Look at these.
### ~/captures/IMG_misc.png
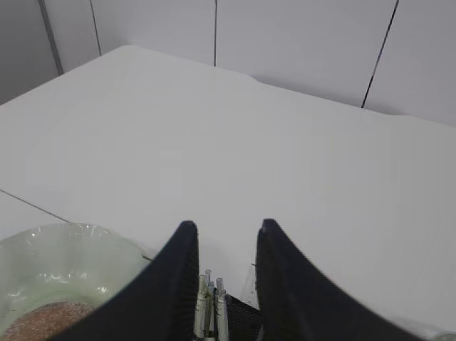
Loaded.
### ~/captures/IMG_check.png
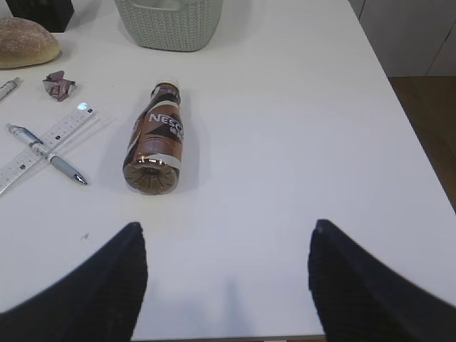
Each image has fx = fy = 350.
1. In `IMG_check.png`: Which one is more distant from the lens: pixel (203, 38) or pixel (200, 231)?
pixel (203, 38)
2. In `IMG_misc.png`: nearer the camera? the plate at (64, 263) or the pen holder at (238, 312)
the pen holder
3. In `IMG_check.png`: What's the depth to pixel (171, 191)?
38.8 cm
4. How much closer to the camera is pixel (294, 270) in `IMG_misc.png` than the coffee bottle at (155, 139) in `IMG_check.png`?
27.3 cm
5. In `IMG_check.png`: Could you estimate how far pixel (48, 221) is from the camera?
36.3 cm
